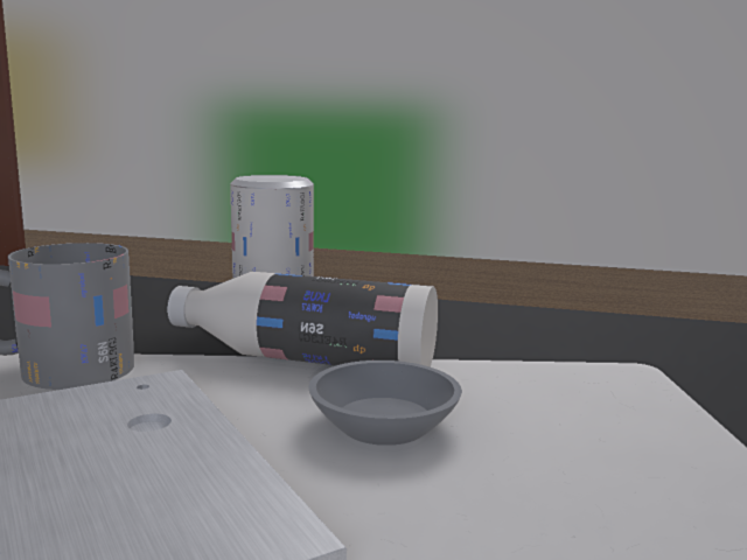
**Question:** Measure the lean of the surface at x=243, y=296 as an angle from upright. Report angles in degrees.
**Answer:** About 38°.

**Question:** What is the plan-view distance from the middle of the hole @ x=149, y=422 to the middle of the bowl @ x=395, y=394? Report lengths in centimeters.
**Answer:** About 12.7 cm.

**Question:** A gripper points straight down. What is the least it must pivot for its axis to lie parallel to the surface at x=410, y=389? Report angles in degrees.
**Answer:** About 40°.

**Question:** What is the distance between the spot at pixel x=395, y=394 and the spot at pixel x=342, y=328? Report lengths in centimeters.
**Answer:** About 6.2 cm.

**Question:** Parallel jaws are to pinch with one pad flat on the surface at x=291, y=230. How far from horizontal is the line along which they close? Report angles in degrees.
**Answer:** About 0°.

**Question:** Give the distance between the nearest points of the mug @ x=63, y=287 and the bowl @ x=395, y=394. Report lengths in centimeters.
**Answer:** About 14.2 cm.

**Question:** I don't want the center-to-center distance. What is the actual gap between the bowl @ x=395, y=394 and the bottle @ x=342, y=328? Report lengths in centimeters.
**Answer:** About 1.8 cm.

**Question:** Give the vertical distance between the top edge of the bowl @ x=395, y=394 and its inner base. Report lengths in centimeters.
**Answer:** About 1.8 cm.

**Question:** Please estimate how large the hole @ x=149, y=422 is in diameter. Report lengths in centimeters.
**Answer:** About 2.2 cm.

